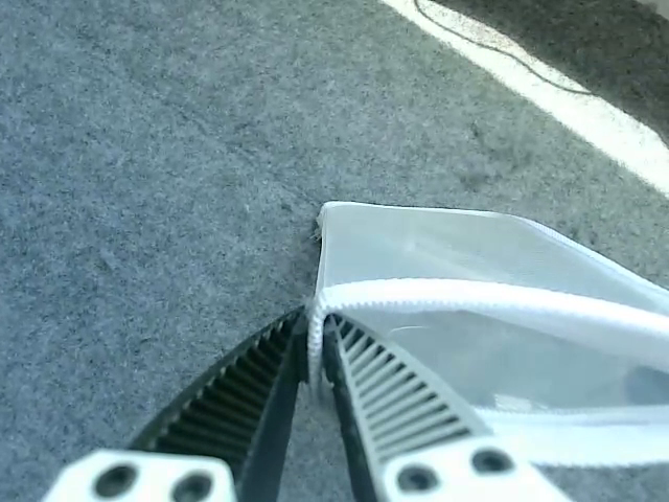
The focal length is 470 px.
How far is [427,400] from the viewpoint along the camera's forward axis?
0.097 meters

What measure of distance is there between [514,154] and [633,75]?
12.0 cm

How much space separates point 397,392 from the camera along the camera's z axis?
0.100 m

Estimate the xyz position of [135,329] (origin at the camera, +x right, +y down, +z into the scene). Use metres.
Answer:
(-0.119, 0.048, 0.281)

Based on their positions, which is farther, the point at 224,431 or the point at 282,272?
the point at 282,272

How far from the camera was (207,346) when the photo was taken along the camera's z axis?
0.281 m

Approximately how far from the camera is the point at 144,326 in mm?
282

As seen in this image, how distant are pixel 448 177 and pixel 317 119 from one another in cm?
9.8

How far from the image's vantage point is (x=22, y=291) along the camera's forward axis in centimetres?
28.2

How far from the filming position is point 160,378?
27.5 cm

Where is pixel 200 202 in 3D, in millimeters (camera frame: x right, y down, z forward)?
(-87, -30, 304)

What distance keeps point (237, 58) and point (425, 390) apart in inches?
11.73

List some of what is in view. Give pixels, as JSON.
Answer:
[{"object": "pouch", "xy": [470, 260]}]

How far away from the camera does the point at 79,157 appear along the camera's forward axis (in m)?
0.306

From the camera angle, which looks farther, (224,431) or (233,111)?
(233,111)

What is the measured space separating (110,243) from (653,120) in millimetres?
387

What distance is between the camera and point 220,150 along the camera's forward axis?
314 millimetres
